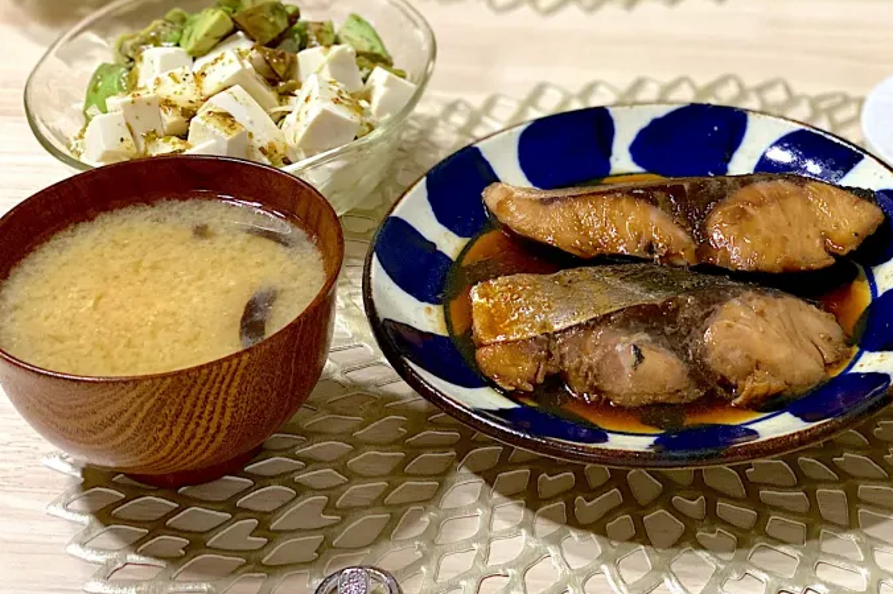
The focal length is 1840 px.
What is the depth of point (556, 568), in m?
0.562
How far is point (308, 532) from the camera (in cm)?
57.4
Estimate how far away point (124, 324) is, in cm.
56.6
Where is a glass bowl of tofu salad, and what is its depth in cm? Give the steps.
Location: (238, 75)
Edges: (28, 83), (432, 67)
Size in pixels = sqrt((432 - 28)^2 + (83 - 67)^2) = 404 px
True size: about 15.0 cm
Depth = focal length * true size / size in pixels = 1840 * 15.0 / 404 = 68.3 cm
